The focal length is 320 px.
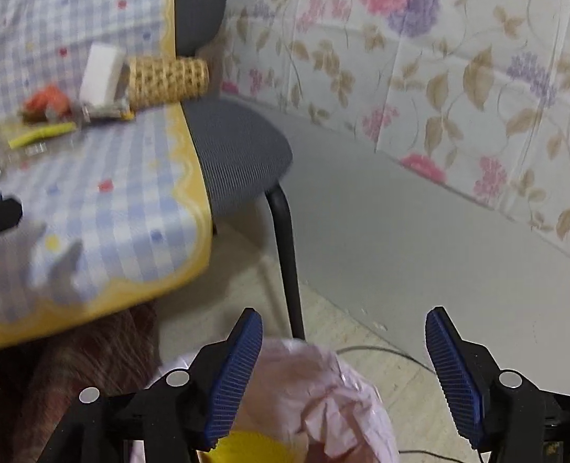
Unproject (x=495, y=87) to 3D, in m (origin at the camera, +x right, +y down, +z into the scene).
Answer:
(0.256, -0.185, 0.312)

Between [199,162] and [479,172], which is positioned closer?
[199,162]

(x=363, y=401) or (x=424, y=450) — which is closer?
(x=363, y=401)

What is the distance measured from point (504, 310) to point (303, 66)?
1.798ft

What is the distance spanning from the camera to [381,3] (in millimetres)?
371

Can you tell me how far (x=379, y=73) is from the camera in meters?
0.429

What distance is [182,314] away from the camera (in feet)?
2.397

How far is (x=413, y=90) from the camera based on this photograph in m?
0.401

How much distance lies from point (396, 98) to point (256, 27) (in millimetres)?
352

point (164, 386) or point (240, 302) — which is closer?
point (164, 386)

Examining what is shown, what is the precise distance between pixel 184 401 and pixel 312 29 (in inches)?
22.36

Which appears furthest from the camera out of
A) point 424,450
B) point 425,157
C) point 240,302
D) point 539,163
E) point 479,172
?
point 240,302

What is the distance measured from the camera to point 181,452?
0.053 m

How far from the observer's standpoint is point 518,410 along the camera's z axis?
0.170 ft

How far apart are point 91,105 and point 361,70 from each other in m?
0.450

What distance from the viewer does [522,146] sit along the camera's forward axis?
0.318 metres

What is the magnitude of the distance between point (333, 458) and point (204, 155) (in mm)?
425

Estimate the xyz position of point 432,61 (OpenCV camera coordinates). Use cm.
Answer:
(19.0, -23.4, 36.1)

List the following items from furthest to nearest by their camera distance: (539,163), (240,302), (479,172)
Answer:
1. (240,302)
2. (479,172)
3. (539,163)

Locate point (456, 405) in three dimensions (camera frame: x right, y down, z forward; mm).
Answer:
(45, 49, 71)

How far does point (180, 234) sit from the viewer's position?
27.1cm

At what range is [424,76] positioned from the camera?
1.246ft

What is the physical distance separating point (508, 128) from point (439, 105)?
10.2cm
